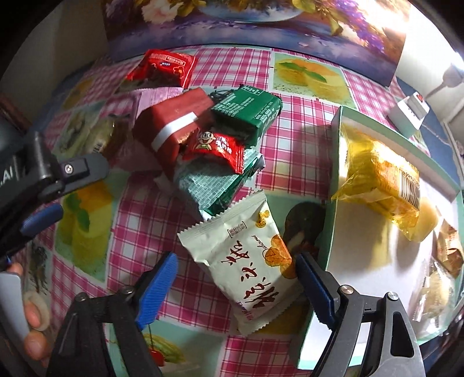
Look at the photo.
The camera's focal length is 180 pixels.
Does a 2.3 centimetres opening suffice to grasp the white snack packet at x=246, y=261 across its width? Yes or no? No.
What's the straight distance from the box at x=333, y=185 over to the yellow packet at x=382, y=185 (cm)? I get 4.1 centimetres.
